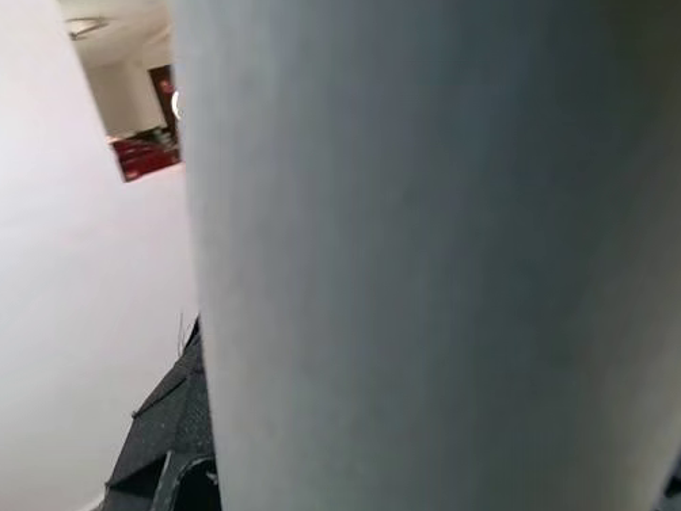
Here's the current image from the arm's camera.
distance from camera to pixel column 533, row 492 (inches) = 2.5
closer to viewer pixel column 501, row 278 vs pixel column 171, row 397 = pixel column 501, row 278
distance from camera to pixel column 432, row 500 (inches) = 2.5
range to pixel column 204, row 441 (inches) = 2.7
